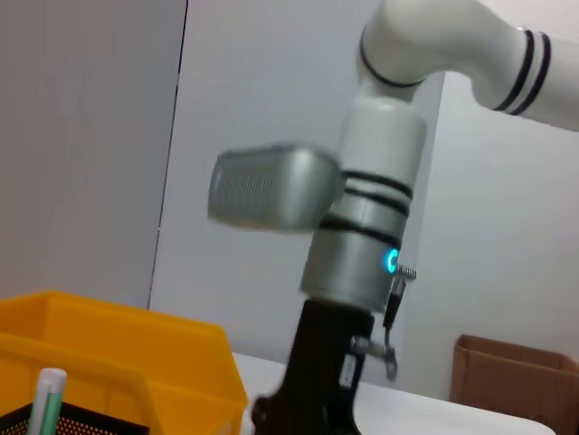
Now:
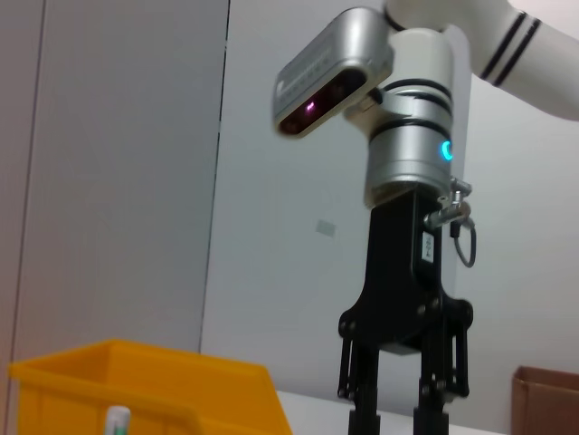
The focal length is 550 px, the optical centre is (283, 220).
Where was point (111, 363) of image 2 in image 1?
[49, 317]
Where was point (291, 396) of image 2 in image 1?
[248, 358]
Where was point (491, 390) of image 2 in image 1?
[433, 355]
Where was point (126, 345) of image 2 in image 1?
[67, 298]
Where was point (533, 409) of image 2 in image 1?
[472, 375]
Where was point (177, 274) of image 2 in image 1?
[128, 224]
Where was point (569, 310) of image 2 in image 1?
[514, 282]
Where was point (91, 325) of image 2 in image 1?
[29, 274]
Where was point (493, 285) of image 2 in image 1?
[443, 254]
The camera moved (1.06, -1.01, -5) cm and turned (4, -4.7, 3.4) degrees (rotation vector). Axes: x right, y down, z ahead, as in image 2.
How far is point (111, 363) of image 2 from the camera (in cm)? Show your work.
Same point in image 1: (49, 317)
Lens distortion: small
Corrected for the turn = (49, 317) rotated by (-4, 4.7, -3.4) degrees = (105, 366)
Parallax in x = 105 - 111 = -6 px, too small to triangulate
Estimated depth ≈ 59.1 cm
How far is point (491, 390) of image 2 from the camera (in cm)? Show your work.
Same point in image 1: (433, 355)
Lens distortion: small
Corrected for the turn = (433, 355) rotated by (-4, 4.7, -3.4) degrees = (496, 390)
Parallax in x = 496 - 491 = 5 px, too small to triangulate
Estimated depth ≈ 255.7 cm
